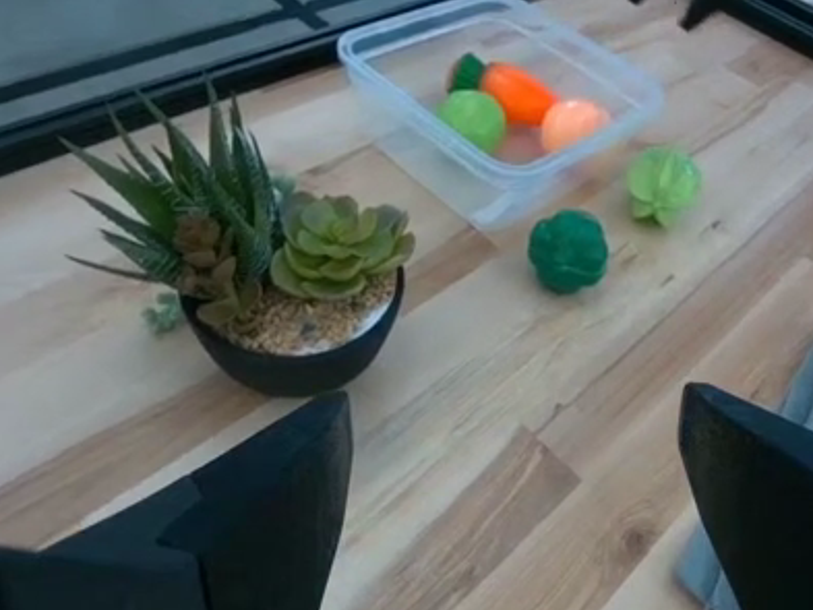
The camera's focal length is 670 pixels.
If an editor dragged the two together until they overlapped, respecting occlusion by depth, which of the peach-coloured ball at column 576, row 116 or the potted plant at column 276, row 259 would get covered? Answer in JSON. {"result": "the peach-coloured ball"}
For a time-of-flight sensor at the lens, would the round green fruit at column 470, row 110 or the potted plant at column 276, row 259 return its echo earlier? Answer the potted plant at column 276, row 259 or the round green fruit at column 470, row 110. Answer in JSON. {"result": "the potted plant"}
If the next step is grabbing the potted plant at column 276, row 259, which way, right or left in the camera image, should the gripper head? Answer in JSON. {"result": "left"}
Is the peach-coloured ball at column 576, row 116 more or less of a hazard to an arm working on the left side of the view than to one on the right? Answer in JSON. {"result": "less"}
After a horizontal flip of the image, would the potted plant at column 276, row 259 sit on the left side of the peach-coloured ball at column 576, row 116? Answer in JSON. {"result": "no"}
